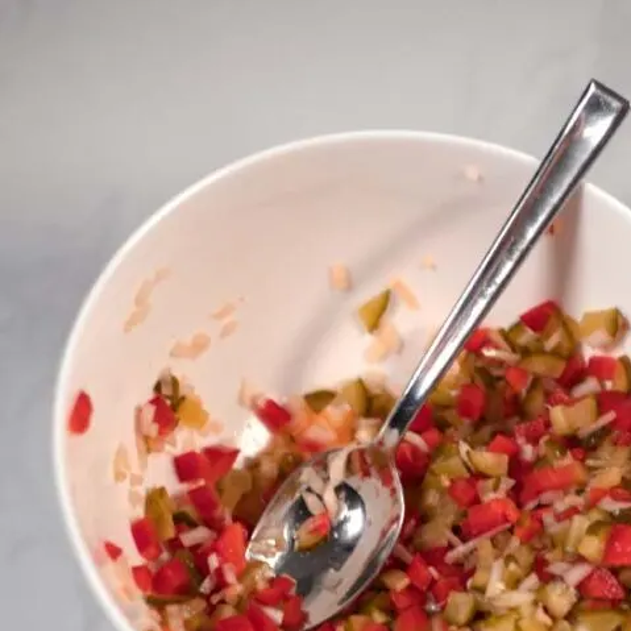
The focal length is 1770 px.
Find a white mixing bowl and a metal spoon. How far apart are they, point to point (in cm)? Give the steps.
White mixing bowl: pixel (323, 343), depth ≈ 63.9 cm
Metal spoon: pixel (374, 460), depth ≈ 59.8 cm
Gap in the image plane ≈ 4.8 cm
Depth gap = 63.9 - 59.8 = 4.1 cm
Total distance = √(gap in the image plane² + depth gap²) = √(4.8² + 4.1²) = 6.3 cm
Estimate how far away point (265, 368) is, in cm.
63.5
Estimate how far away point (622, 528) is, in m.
0.576
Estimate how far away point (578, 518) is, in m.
0.585
